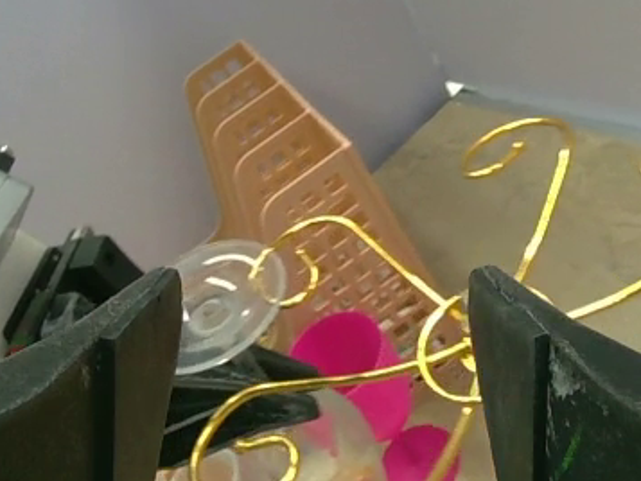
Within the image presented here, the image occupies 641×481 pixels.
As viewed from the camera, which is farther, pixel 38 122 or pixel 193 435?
pixel 38 122

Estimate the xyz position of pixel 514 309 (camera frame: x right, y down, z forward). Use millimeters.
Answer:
(32, 11, 115)

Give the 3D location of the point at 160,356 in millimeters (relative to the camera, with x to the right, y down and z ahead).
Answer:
(-30, 22, 134)

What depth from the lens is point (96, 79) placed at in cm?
78.4

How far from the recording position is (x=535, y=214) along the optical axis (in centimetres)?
76.2

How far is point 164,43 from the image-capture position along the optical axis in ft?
2.65

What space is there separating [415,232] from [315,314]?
29.7cm

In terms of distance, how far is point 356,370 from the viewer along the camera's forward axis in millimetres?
576

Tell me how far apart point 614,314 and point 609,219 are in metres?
0.12

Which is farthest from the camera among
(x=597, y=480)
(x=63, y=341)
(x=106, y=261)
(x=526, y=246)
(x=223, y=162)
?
(x=526, y=246)

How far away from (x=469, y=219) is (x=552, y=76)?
0.692 feet

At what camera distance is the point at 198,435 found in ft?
1.05

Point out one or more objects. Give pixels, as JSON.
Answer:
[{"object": "glass", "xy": [214, 304]}, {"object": "gold curl", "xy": [548, 205]}]

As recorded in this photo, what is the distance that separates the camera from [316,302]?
0.57m

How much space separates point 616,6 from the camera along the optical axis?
690 millimetres

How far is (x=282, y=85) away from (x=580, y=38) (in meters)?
0.36

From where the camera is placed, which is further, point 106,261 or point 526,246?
point 526,246

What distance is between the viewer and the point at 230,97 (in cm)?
70.7
